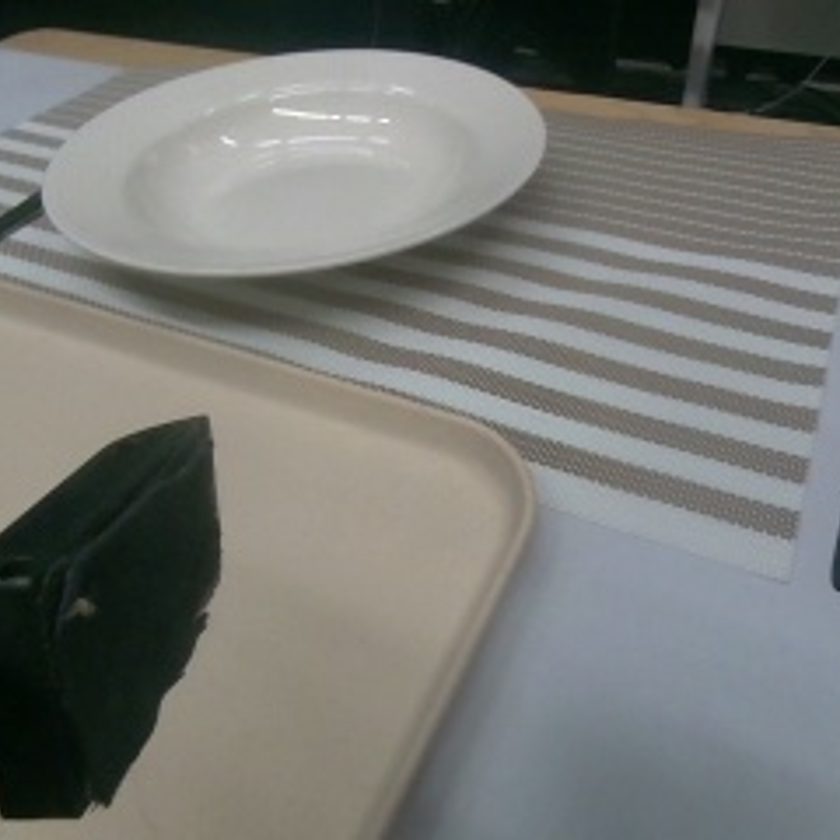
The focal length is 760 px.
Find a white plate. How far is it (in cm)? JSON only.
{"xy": [299, 162], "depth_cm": 37.1}
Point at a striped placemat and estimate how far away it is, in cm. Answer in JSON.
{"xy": [607, 323], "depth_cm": 28.2}
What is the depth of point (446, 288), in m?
0.303
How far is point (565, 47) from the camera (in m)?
1.802
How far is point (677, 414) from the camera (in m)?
0.247
